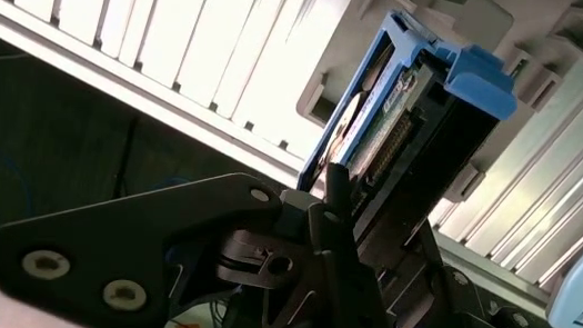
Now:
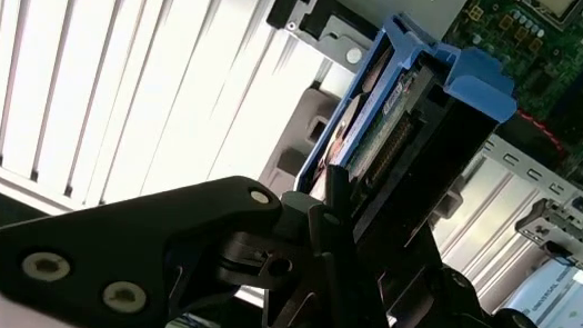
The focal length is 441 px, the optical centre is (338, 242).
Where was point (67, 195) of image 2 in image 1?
[96, 48]
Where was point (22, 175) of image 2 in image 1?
[40, 17]
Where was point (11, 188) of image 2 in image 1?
[25, 37]
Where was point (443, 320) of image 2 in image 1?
on the gripper
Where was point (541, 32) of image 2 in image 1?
out of view
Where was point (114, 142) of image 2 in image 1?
out of view
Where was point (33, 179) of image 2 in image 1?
[54, 24]
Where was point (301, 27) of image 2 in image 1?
out of view
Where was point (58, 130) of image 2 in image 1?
out of view
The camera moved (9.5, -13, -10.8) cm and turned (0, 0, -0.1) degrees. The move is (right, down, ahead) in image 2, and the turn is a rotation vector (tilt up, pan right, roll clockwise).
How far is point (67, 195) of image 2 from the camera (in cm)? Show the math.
Match in image 1: (96, 48)
Lens distortion: small
Without the rotation = (96, 48) rotated by (0, 0, 0.1) degrees = (96, 48)
Shift in y = 48 - 195 = -147 px
Pixels from centre = 48 - 242 = -194 px
Depth = (focal length * move down - pixels from centre * move ahead) / shift = (441 * (-13) - (-194) * (-10.8)) / (-147) = (-5733 - 2095.2) / (-147) = -7828.2 / (-147) = 53.3 cm
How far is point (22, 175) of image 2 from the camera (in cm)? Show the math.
Match in image 1: (40, 17)
Lens distortion: small
Without the rotation = (40, 17) rotated by (0, 0, 0.1) degrees = (40, 16)
Shift in y = 16 - 175 = -159 px
Pixels from centre = 16 - 242 = -226 px
Depth = (focal length * move down - pixels from centre * move ahead) / shift = (441 * (-13) - (-226) * (-10.8)) / (-159) = (-5733 - 2440.8) / (-159) = -8173.8 / (-159) = 51.4 cm
